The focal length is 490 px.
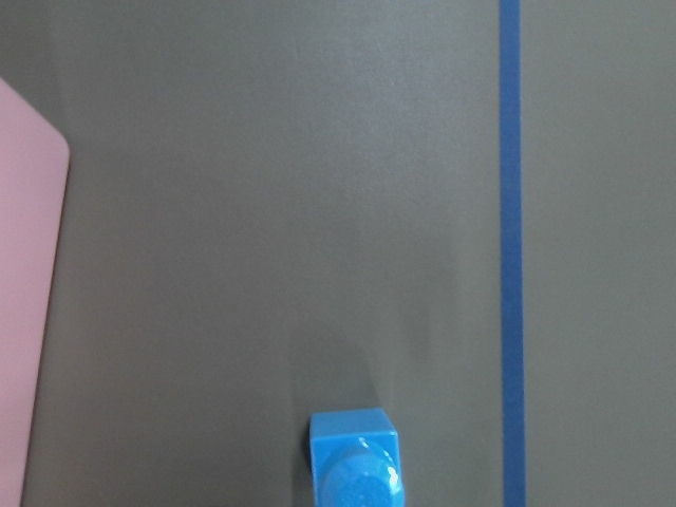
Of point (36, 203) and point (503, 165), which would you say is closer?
point (36, 203)

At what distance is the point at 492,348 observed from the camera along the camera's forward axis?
8.55 inches

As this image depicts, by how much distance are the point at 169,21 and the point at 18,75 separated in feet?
0.23

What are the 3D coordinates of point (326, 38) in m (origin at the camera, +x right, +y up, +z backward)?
(-0.006, 0.100, -0.228)

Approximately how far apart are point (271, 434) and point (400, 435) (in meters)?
0.06

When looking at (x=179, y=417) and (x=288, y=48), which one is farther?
(x=288, y=48)

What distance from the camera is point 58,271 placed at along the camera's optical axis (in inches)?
8.20

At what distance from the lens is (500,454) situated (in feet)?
0.70

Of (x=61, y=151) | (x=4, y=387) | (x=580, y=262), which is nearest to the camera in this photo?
(x=4, y=387)

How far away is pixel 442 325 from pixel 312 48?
0.461 ft

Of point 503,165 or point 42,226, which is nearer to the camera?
point 42,226

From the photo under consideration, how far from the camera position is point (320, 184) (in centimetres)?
22.0

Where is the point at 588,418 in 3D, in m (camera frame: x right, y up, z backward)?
(0.111, -0.074, -0.217)

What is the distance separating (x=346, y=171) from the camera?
0.22 metres

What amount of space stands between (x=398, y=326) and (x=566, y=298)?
0.256 ft

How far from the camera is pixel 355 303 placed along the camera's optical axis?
0.707ft

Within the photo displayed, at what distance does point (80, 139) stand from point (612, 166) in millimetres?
243

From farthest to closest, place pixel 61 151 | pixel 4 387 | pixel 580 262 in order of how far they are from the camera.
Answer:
pixel 580 262
pixel 61 151
pixel 4 387

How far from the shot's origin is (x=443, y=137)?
226mm

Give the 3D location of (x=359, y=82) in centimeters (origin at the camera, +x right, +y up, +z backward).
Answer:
(0.9, 7.8, -22.6)

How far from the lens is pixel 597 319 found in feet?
0.73

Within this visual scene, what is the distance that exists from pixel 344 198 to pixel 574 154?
4.33 inches

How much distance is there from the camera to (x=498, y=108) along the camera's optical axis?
9.01 inches
